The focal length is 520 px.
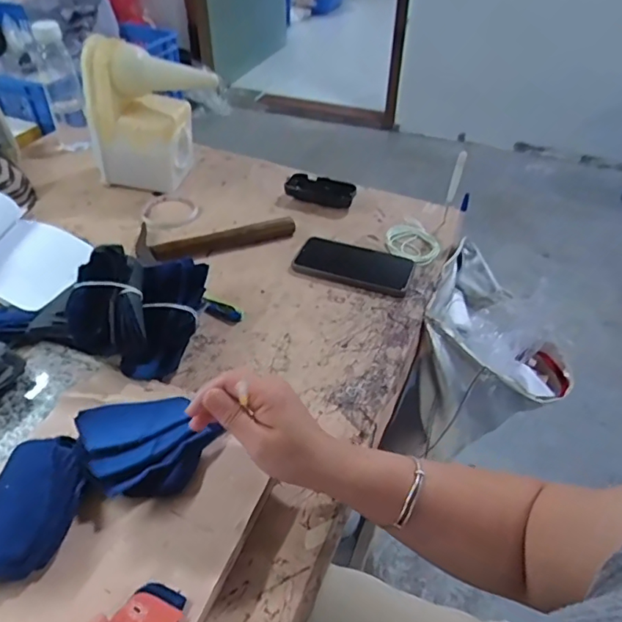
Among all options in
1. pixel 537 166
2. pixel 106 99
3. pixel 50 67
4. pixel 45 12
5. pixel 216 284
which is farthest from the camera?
pixel 537 166

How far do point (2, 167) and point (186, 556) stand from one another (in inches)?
27.19

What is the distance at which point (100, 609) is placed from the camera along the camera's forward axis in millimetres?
367

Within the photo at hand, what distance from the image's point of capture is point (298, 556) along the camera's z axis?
1.367 ft

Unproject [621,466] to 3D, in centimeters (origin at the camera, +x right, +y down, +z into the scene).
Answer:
(80.7, 40.5, 133.8)

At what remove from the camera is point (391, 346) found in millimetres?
592

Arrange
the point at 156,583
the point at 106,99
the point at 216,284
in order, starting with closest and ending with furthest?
the point at 156,583
the point at 216,284
the point at 106,99

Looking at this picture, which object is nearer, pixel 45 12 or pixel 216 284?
pixel 216 284

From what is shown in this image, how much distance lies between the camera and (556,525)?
36.7cm

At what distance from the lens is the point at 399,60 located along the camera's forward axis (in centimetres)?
264.2

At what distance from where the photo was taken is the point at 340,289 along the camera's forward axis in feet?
2.168

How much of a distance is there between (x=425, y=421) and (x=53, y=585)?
19.30 inches

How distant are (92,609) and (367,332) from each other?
379mm

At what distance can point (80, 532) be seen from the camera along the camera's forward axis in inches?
15.94

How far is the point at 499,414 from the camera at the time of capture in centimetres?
74.7

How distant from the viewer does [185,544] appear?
1.317 feet

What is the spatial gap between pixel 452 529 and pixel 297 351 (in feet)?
0.837

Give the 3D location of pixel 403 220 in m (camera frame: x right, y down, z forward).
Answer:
(0.141, -0.138, 0.787)

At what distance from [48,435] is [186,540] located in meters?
0.164

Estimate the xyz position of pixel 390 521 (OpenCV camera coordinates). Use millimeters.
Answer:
(63, 166, 407)

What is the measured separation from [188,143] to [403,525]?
66.5cm
